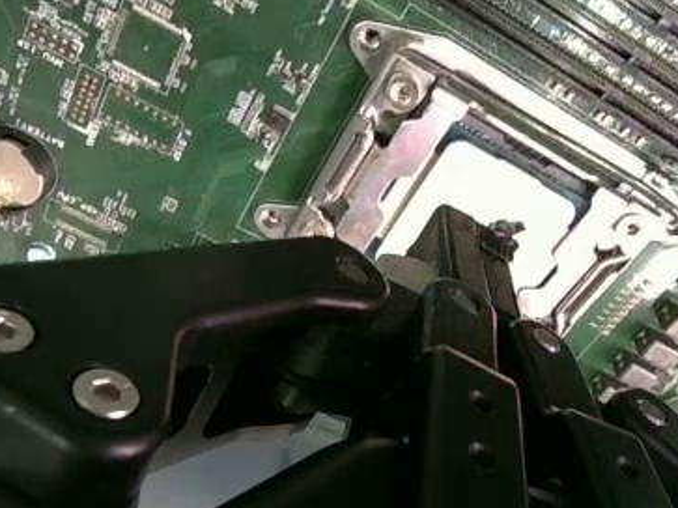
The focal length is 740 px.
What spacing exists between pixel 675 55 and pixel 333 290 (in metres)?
0.113

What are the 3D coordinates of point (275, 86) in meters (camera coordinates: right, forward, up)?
(-0.015, 0.187, 0.041)

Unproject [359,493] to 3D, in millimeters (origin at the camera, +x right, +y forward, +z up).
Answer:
(2, 78, -26)

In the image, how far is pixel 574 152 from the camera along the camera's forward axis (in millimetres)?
183

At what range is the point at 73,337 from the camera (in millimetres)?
77

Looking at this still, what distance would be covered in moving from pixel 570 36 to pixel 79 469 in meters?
0.145

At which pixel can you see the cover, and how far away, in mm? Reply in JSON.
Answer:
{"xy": [374, 159], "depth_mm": 185}

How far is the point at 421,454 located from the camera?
0.258 ft

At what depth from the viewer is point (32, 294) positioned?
80mm

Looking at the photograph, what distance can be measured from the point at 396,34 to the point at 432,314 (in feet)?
0.290

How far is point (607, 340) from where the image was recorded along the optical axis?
0.699 ft

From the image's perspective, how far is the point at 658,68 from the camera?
169mm

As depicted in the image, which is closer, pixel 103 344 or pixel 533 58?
pixel 103 344

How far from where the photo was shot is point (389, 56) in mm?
176

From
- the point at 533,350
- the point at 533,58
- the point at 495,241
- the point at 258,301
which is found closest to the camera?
the point at 258,301

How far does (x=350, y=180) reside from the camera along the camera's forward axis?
0.624 feet

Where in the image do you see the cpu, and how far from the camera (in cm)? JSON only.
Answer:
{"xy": [520, 191], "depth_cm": 18.3}

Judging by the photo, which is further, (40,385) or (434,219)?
(434,219)
